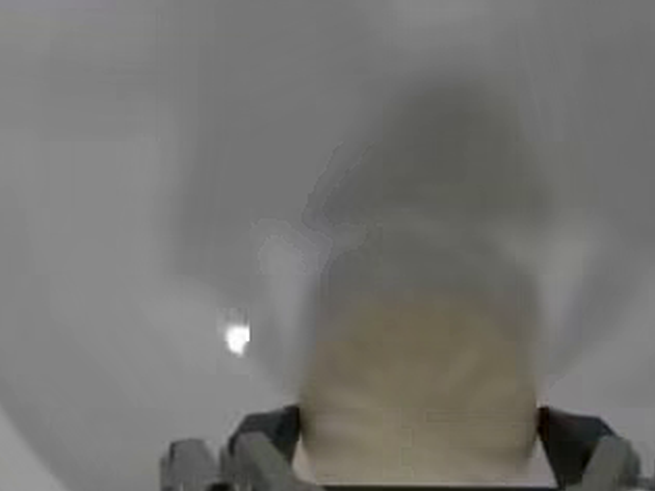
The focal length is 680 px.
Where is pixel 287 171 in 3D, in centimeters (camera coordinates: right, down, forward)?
(-1.3, -2.5, 24.0)

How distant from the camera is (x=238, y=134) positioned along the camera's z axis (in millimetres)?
239

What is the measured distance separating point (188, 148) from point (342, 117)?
0.054m

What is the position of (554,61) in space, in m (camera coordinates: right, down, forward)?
(0.080, -0.064, 0.233)

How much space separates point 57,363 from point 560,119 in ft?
0.635

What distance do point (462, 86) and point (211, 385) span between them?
138 millimetres

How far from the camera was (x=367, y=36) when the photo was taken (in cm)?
23.5

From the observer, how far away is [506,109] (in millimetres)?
236

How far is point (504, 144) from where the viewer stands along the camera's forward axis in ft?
0.777

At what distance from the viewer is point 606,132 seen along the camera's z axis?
0.235m

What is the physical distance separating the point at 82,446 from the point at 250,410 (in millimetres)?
58

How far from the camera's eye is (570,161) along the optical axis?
0.775ft

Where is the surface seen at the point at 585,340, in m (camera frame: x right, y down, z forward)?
(0.095, 0.035, 0.242)

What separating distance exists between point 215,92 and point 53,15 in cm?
5.5

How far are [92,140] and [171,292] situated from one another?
0.058 meters

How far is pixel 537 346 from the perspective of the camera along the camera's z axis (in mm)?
243

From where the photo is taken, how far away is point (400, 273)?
0.242 m

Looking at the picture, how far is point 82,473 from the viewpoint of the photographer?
241 millimetres
